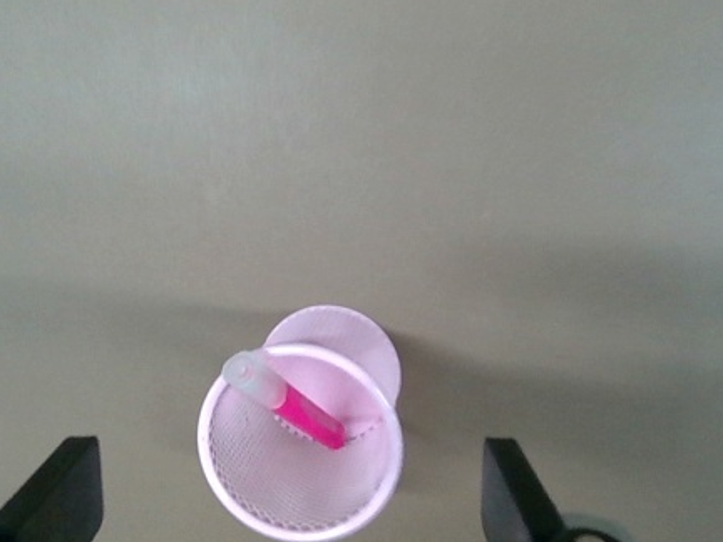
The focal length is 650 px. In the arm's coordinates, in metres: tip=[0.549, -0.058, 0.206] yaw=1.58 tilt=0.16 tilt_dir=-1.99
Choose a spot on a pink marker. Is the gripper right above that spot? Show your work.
Pink marker: at (287, 402)
Spot straight below the gripper: (356, 356)
Error right in the picture ≈ -0.034 m
Error up in the picture ≈ -0.023 m
Picture right, in the arm's axes = (cos(yaw), sin(yaw)) = (cos(1.58), sin(1.58)) = (-0.009, 1.000)
Picture up, in the arm's axes = (-sin(yaw), cos(yaw)) = (-1.000, -0.009)
Move = error right × picture right + error up × picture up = -0.034 × (-0.009, 1.000) + (-0.023) × (-1.000, -0.009) = (0.023, -0.034) m
Target = tip + move = (0.549, -0.058) + (0.023, -0.034) = (0.572, -0.092) m
Distance to move = √(0.023² + (-0.034)²) = 0.041 m
Lined up (within 0.02 m)? 0.041 ≥ 0.02, so no
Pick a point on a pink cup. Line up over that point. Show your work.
Pink cup: at (302, 444)
Spot straight below the gripper: (356, 356)
Error right in the picture ≈ -0.037 m
Error up in the picture ≈ -0.059 m
Picture right, in the arm's axes = (cos(yaw), sin(yaw)) = (cos(1.58), sin(1.58)) = (-0.009, 1.000)
Picture up, in the arm's axes = (-sin(yaw), cos(yaw)) = (-1.000, -0.009)
Move = error right × picture right + error up × picture up = -0.037 × (-0.009, 1.000) + (-0.059) × (-1.000, -0.009) = (0.059, -0.036) m
Target = tip + move = (0.549, -0.058) + (0.059, -0.036) = (0.608, -0.094) m
Distance to move = √(0.059² + (-0.036)²) = 0.069 m
Lined up before the move (within 0.02 m)? 0.069 ≥ 0.02, so no
